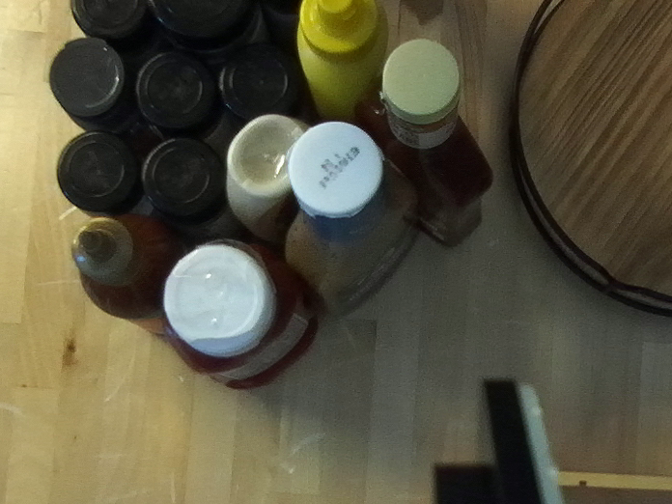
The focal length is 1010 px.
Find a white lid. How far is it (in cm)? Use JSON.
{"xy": [217, 294], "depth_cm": 49.4}
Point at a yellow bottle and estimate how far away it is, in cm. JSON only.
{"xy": [340, 12], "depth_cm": 50.0}
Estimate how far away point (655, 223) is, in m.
0.62
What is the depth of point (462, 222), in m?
0.61
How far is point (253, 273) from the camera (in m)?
0.50
